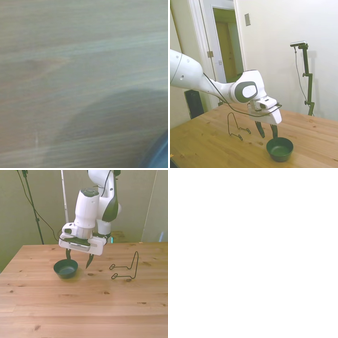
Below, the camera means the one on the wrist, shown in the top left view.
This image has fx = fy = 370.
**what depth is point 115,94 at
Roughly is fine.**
Around 21 centimetres

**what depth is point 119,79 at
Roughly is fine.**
Around 21 centimetres

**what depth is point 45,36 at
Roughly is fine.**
Around 20 centimetres

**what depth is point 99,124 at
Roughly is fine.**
Around 21 centimetres

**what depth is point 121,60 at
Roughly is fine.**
Around 22 centimetres

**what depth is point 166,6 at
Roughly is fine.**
Around 23 centimetres

